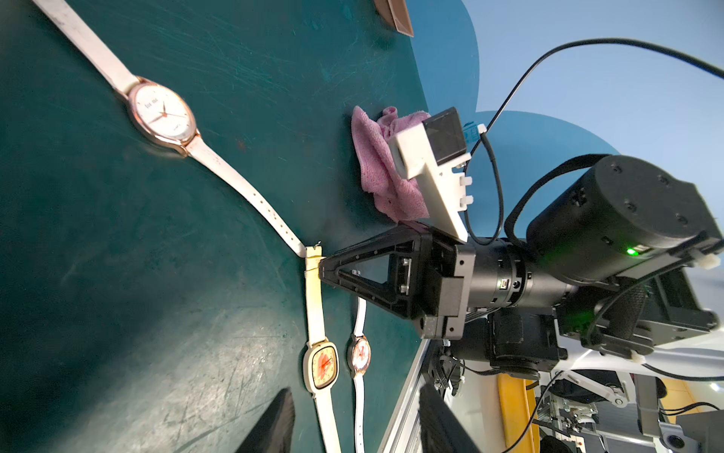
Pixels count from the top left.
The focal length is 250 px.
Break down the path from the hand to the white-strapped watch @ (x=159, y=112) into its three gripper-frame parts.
4.0 inches left, 3.4 inches up, 3.3 inches forward
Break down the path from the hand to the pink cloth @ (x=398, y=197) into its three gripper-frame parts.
1.9 inches right, 0.2 inches up, 8.6 inches forward
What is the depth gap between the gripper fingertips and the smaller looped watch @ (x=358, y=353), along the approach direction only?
about 4.3 inches
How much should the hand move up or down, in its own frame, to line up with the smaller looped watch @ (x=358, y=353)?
4.0 inches down
